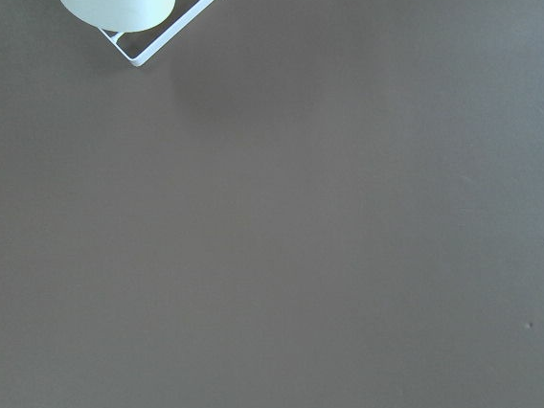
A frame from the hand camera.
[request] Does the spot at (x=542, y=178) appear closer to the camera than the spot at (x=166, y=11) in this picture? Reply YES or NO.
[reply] NO.
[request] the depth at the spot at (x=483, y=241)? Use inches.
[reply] 14.6 inches.
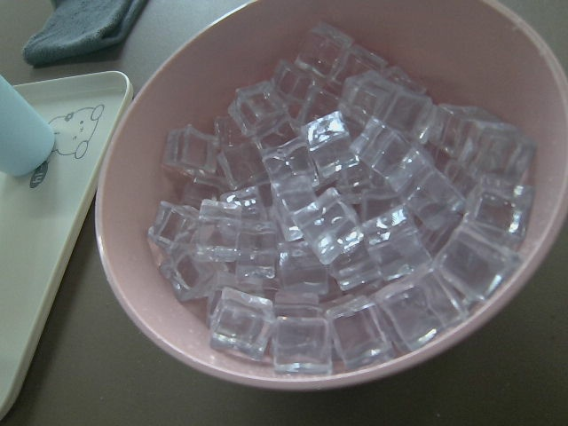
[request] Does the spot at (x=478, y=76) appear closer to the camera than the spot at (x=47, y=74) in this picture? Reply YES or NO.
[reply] YES.
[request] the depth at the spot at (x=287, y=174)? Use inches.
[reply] 8.5 inches.
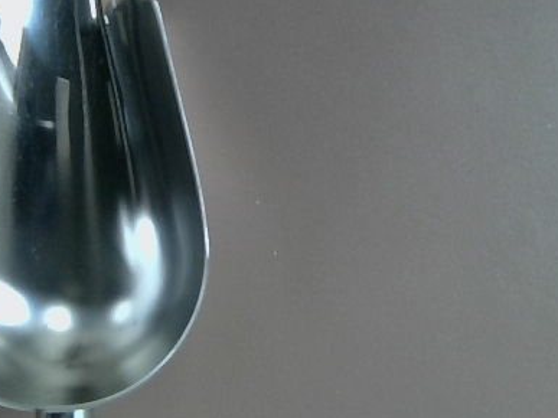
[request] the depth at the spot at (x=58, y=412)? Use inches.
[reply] 8.9 inches.
